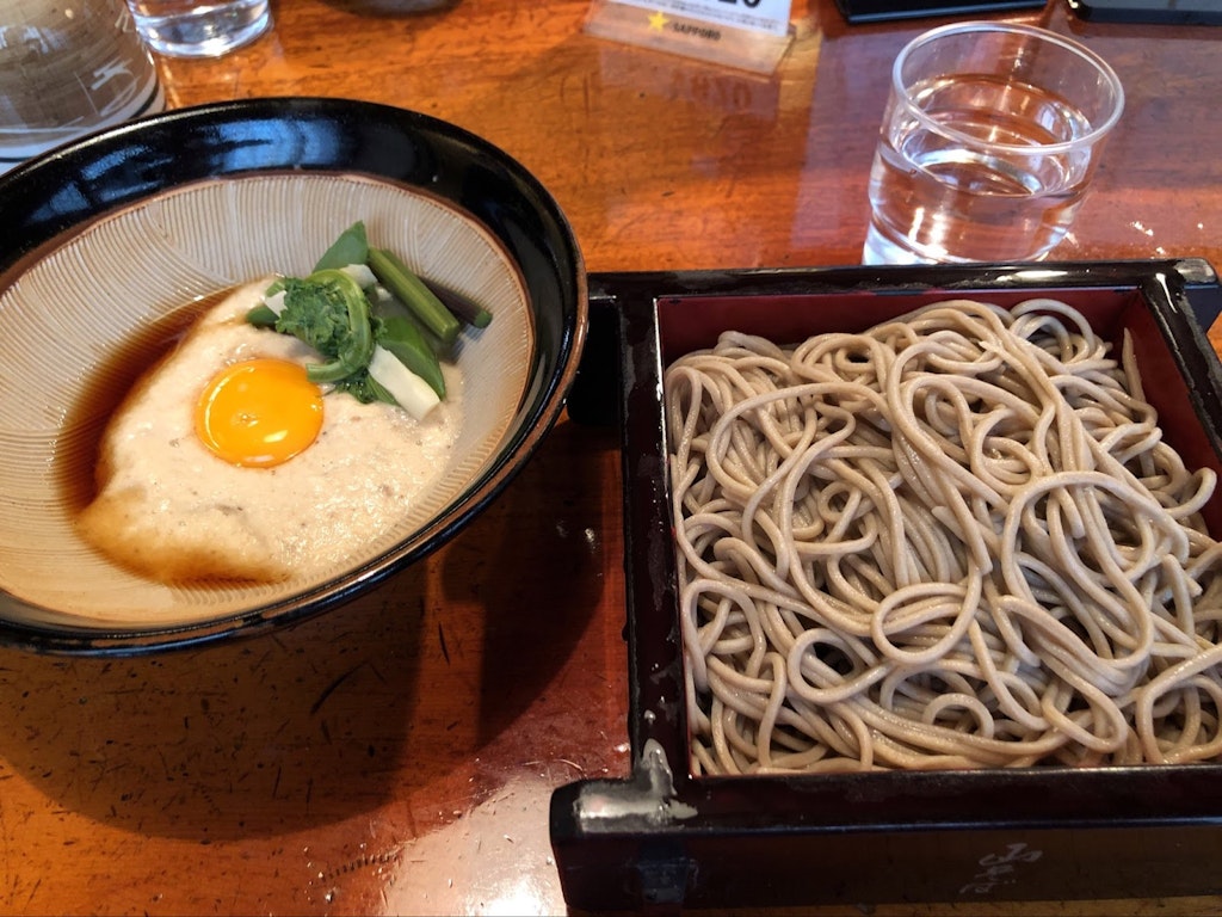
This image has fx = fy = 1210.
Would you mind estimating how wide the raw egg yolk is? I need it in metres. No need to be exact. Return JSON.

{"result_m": 0.04}

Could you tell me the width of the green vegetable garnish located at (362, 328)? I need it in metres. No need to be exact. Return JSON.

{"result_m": 0.05}

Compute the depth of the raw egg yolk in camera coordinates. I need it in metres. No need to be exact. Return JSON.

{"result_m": 0.35}

